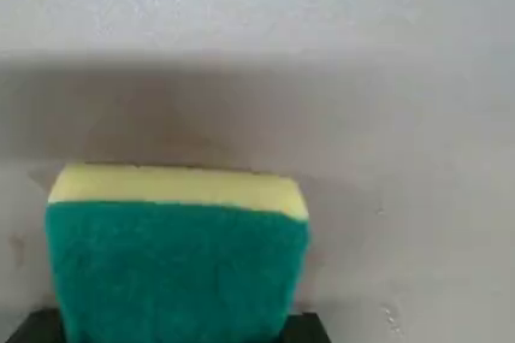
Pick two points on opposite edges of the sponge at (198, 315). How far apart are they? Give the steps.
Real size ≈ 6.0 cm
Edge pixels: (61, 311), (284, 319)
Size in pixels = sqrt((284 - 61)^2 + (319 - 311)^2) = 223 px
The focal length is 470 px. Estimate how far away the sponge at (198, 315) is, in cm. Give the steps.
Distance from the camera = focal length * real size / size in pixels = 470 * 6.0 / 223 = 12.6 cm
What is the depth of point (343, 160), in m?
0.147
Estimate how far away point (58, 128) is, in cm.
13.8
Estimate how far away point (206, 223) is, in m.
0.117
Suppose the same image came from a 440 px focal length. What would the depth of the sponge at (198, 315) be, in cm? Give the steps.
Distance from the camera = focal length * real size / size in pixels = 440 * 6.0 / 223 = 11.8 cm
